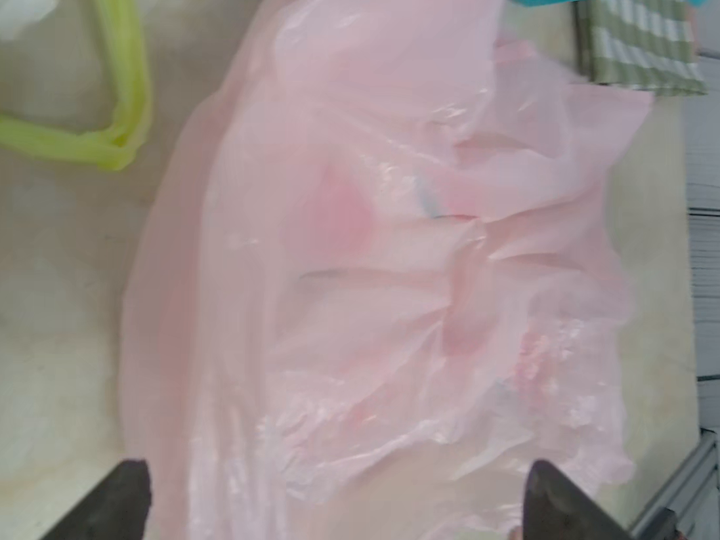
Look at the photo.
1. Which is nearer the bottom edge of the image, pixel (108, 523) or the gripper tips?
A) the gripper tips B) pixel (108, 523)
B
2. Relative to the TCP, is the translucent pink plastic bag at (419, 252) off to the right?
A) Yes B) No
A
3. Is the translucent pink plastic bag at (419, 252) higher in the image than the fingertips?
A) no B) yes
B
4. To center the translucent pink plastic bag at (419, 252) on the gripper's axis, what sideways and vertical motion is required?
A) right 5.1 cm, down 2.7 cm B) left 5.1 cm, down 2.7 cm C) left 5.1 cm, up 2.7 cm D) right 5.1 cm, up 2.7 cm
A
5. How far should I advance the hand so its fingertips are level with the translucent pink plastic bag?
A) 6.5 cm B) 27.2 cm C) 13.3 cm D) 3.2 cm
C
